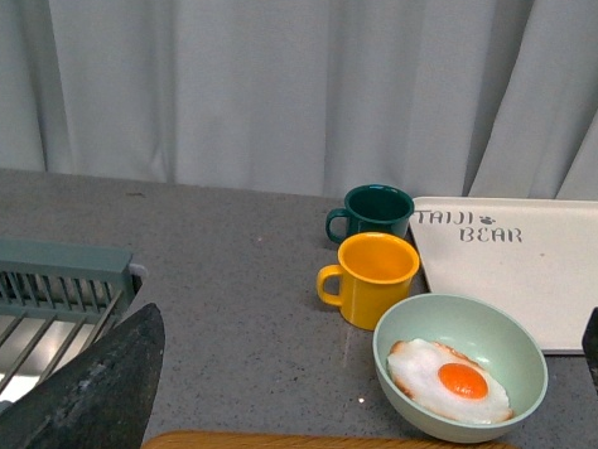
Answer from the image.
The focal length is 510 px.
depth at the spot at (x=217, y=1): 22.5 in
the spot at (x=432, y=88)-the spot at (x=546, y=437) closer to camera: the spot at (x=546, y=437)
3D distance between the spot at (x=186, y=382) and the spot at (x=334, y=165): 14.1 in
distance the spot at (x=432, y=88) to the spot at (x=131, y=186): 16.5 in
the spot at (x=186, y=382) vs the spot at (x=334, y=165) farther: the spot at (x=334, y=165)
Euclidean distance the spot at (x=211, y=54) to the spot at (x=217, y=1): 2.4 in
